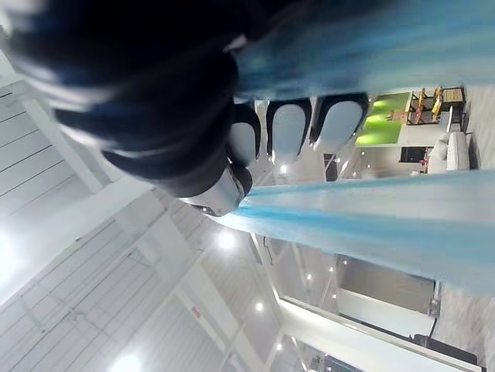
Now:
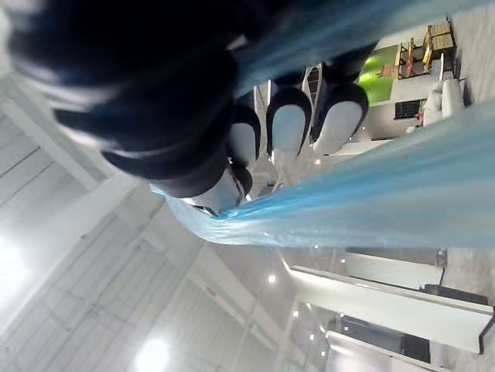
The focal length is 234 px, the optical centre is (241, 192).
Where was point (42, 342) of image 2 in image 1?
[15, 341]
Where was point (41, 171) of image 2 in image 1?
[47, 167]
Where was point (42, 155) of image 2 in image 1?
[53, 152]
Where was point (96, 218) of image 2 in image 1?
[93, 221]
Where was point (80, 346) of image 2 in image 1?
[52, 351]
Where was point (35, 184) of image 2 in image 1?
[39, 178]
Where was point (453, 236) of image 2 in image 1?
on the gripper
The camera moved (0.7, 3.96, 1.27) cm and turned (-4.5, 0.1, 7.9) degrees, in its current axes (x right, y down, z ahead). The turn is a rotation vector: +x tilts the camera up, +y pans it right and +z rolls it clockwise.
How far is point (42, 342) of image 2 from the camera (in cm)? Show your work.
Match in image 1: (15, 341)
Lens distortion: too large to triangulate
Depth ≈ 225.8 cm
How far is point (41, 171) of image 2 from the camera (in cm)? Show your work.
Match in image 1: (47, 167)
Lens distortion: small
Without the rotation = (47, 167) rotated by (4.5, -0.1, -7.9) degrees = (42, 176)
Disparity in y = 176 - 171 = 5 px, too small to triangulate
Depth ≈ 225.0 cm
